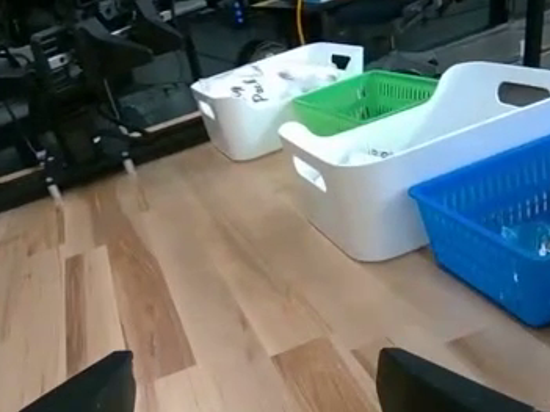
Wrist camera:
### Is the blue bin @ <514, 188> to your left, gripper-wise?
No

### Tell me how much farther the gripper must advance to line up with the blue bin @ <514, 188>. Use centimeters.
That'd be 25.0 cm.

